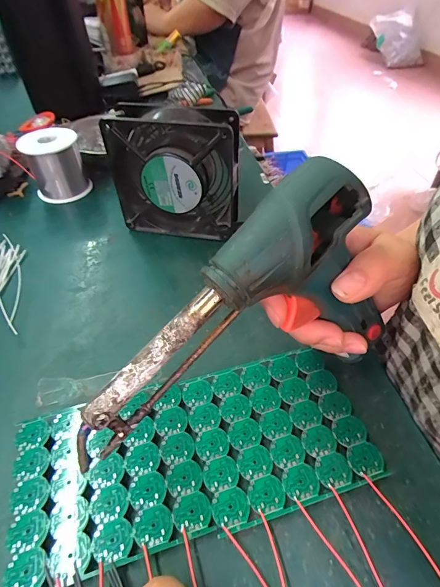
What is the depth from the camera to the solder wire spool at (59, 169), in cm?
42.6
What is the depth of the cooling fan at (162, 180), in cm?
35.2
